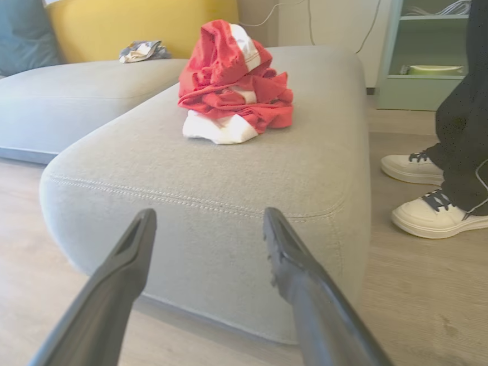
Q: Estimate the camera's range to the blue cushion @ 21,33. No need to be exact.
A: 136 centimetres
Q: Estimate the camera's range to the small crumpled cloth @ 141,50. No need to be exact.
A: 112 centimetres
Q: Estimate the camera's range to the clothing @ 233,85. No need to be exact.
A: 42 centimetres
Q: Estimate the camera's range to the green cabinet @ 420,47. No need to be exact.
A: 137 centimetres
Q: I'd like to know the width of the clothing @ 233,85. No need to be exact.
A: 18 centimetres
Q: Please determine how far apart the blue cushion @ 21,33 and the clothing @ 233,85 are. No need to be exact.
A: 153 centimetres
